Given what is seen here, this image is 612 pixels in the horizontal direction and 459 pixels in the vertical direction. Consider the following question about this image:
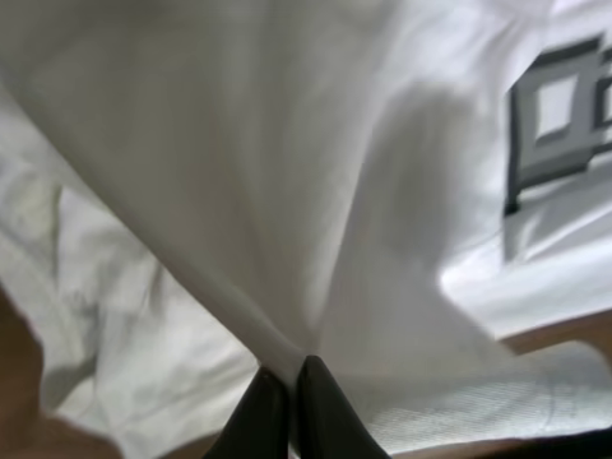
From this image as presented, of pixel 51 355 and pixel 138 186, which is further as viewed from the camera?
pixel 51 355

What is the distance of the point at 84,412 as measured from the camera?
0.706ft

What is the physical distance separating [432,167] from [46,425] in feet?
0.858

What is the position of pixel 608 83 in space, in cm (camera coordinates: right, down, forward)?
(12.3, -5.9, 17.0)

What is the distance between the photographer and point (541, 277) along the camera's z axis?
8.38 inches

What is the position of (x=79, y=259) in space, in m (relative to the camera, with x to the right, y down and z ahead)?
(-0.102, 0.014, 0.183)

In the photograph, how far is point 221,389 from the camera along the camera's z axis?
0.232m

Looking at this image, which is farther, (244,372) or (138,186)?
(244,372)

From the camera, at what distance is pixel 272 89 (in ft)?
0.501

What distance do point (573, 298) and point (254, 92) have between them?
198 millimetres

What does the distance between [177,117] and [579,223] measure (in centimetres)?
18.5

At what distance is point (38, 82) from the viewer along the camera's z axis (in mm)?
143

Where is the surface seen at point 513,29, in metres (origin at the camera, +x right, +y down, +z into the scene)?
(0.075, -0.073, 0.152)

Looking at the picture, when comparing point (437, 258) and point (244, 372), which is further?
point (244, 372)

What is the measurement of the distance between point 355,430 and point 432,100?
0.440 feet

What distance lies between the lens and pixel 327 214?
178 mm

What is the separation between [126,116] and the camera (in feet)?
0.502

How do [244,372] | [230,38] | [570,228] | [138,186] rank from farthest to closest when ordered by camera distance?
[244,372]
[570,228]
[138,186]
[230,38]

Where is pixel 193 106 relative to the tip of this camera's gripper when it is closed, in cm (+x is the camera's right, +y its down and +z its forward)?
(-3.8, -8.0, 5.9)

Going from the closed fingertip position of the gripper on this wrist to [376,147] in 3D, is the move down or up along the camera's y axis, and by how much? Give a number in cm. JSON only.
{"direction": "up", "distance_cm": 6.7}

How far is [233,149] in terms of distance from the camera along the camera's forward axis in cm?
16.4

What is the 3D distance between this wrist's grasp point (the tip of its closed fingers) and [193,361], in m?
0.138

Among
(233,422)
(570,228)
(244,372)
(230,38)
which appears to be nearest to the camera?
(233,422)

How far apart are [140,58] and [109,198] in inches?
2.27

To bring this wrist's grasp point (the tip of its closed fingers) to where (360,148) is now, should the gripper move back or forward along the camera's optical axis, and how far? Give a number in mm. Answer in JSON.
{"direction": "forward", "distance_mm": 71}

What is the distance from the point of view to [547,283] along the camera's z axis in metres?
0.216
